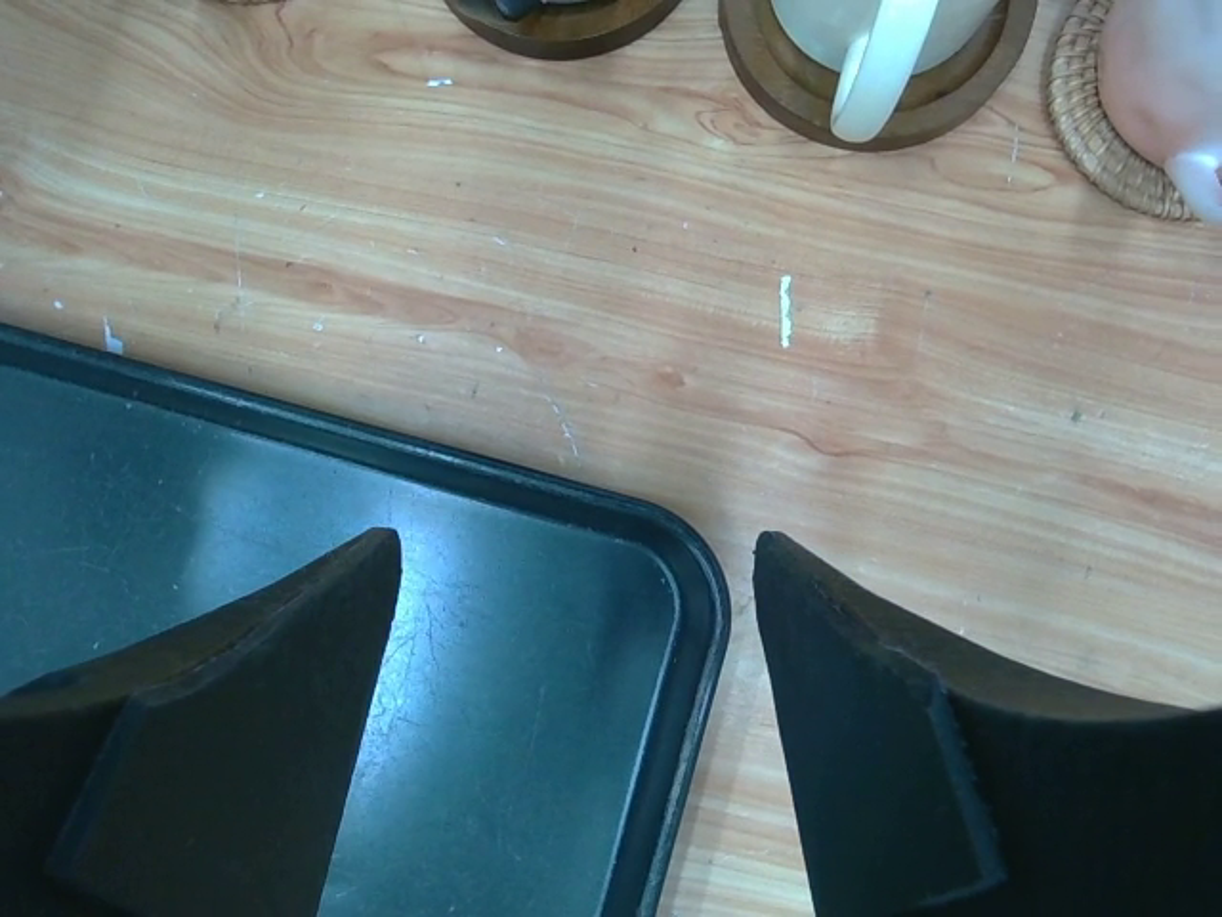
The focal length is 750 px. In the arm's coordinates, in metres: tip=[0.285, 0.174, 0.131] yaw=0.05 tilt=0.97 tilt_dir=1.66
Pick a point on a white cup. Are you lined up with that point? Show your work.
White cup: pixel (881, 42)
Going straight down, the gripper lands at: (603, 541)
Offset right in the image ≈ 0.076 m
Offset up in the image ≈ 0.129 m
Image right, in the arm's axes = (cos(yaw), sin(yaw)) = (cos(0.05), sin(0.05)) = (0.999, 0.050)
Image up, in the arm's axes = (-sin(yaw), cos(yaw)) = (-0.050, 0.999)
Move = offset right × image right + offset up × image up = 0.076 × (0.999, 0.050) + 0.129 × (-0.050, 0.999) = (0.069, 0.133) m
Goal = tip + move = (0.285, 0.174) + (0.069, 0.133) = (0.354, 0.307) m
Length of the move = √(0.069² + 0.133²) = 0.150 m
Lined up (within 0.02 m)? 0.150 ≥ 0.02, so no
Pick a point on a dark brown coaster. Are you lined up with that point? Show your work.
Dark brown coaster: pixel (795, 86)
Going straight down, the gripper lands at: (603, 541)
Offset right in the image ≈ 0.068 m
Offset up in the image ≈ 0.160 m
Image right, in the arm's axes = (cos(yaw), sin(yaw)) = (cos(0.05), sin(0.05)) = (0.999, 0.050)
Image up, in the arm's axes = (-sin(yaw), cos(yaw)) = (-0.050, 0.999)
Move = offset right × image right + offset up × image up = 0.068 × (0.999, 0.050) + 0.160 × (-0.050, 0.999) = (0.060, 0.163) m
Goal = tip + move = (0.285, 0.174) + (0.060, 0.163) = (0.345, 0.337) m
Length of the move = √(0.060² + 0.163²) = 0.174 m
Lined up (within 0.02 m)? 0.174 ≥ 0.02, so no
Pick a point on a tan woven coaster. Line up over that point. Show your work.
Tan woven coaster: pixel (1131, 180)
Going straight down, the gripper lands at: (603, 541)
Offset right in the image ≈ 0.185 m
Offset up in the image ≈ 0.126 m
Image right, in the arm's axes = (cos(yaw), sin(yaw)) = (cos(0.05), sin(0.05)) = (0.999, 0.050)
Image up, in the arm's axes = (-sin(yaw), cos(yaw)) = (-0.050, 0.999)
Move = offset right × image right + offset up × image up = 0.185 × (0.999, 0.050) + 0.126 × (-0.050, 0.999) = (0.179, 0.135) m
Goal = tip + move = (0.285, 0.174) + (0.179, 0.135) = (0.464, 0.309) m
Length of the move = √(0.179² + 0.135²) = 0.224 m
Lined up to begin with (within 0.02 m)? 0.224 ≥ 0.02, so no
